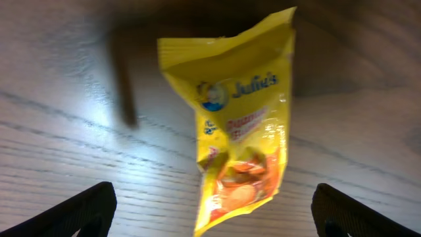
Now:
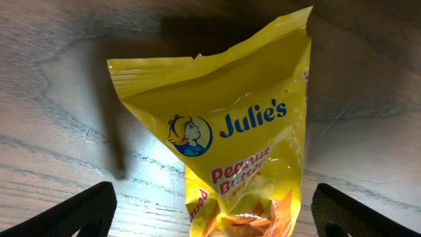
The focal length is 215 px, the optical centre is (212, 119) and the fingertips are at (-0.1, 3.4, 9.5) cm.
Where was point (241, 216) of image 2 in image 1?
[244, 163]
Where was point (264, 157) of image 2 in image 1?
[262, 115]
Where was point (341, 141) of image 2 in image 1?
[313, 112]
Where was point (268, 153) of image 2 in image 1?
[264, 112]
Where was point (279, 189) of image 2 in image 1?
[271, 146]
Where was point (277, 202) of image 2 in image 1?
[269, 156]
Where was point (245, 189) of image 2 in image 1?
[247, 141]
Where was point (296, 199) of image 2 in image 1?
[282, 155]
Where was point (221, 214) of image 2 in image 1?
[230, 161]
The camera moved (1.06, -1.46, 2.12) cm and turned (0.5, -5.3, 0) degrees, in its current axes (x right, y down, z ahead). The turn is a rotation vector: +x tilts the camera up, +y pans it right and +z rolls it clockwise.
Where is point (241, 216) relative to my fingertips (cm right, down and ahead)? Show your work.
In image 1: (244, 163)
Lens distortion: small
Without the rotation = (244, 163) rotated by (-0.5, 5.3, 0) degrees = (265, 166)
Shift in y = 166 - 216 = -50 px
Pixels from centre = 166 - 119 = 47 px
Depth = (focal length * move down - pixels from centre * move ahead) / shift = (215 * (-1.46) - 47 * 2.12) / (-50) = (-313.9 - 99.64) / (-50) = -413.54 / (-50) = 8.3 cm
Right of the camera = (x - centre x) * depth / focal length = (241 - 212) * 8.3 / 215 = 1.1 cm
Down from the camera = (y - centre y) * depth / focal length = (216 - 119) * 8.3 / 215 = 3.7 cm
From the fingertips = (right, down, depth) - fingertips = (1.1, 3.7, 8.3) - (-0.1, 3.4, 9.5) = (1.2, 0.3, -1.2) cm
Between the fingers? yes
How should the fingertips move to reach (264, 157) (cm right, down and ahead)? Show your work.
In image 1: (262, 115)
Lens distortion: small
Without the rotation = (262, 115) rotated by (-0.5, 5.3, 0) degrees = (283, 117)
Shift in y = 117 - 157 = -40 px
Pixels from centre = 117 - 119 = -2 px
Depth = (focal length * move down - pixels from centre * move ahead) / shift = (215 * (-1.46) - (-2) * 2.12) / (-40) = (-313.9 - (-4.24)) / (-40) = -309.66 / (-40) = 7.7 cm
Right of the camera = (x - centre x) * depth / focal length = (264 - 212) * 7.7 / 215 = 1.9 cm
Down from the camera = (y - centre y) * depth / focal length = (157 - 119) * 7.7 / 215 = 1.4 cm
From the fingertips = (right, down, depth) - fingertips = (1.9, 1.4, 7.7) - (-0.1, 3.4, 9.5) = (2.0, -2.0, -1.8) cm
Between the fingers? no
